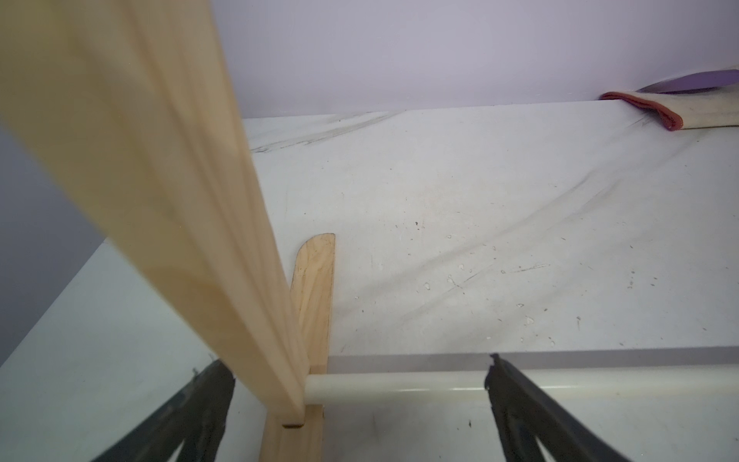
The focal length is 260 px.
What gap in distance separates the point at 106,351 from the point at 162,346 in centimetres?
4.0

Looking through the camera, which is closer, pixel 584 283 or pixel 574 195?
pixel 584 283

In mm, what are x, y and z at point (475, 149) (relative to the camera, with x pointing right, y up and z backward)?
(138, 89, -319)

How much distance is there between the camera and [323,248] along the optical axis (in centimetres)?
22.2

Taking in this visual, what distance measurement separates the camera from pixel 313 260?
21.4 cm

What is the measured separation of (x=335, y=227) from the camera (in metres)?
0.246

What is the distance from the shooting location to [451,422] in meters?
0.141

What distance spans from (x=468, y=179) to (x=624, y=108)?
285 mm

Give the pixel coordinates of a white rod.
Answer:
(400, 385)

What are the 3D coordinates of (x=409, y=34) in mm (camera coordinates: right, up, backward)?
(63, 247, -355)

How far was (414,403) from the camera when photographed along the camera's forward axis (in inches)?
5.80

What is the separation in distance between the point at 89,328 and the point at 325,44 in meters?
0.385

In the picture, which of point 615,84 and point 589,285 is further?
point 615,84

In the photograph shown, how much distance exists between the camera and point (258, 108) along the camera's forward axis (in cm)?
42.5

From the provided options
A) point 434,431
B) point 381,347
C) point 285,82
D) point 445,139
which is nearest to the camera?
point 434,431

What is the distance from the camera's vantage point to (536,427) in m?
0.071

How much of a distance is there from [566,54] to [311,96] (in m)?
0.379

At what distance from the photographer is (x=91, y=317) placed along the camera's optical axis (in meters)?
0.200
